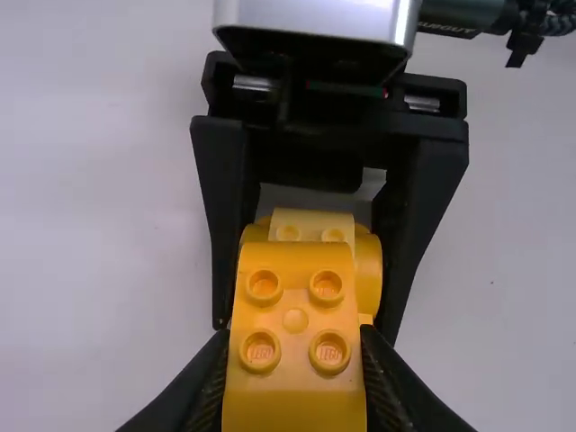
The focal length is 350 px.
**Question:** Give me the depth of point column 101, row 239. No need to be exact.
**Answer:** Looks like 0.17m.

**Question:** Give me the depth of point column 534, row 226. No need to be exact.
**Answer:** Looks like 0.18m.

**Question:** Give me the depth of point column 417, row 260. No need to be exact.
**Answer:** Looks like 0.13m.

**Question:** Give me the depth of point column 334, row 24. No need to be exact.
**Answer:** Looks like 0.07m.

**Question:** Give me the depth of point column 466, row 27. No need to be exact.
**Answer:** Looks like 0.09m.

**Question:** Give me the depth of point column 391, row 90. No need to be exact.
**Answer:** Looks like 0.13m.

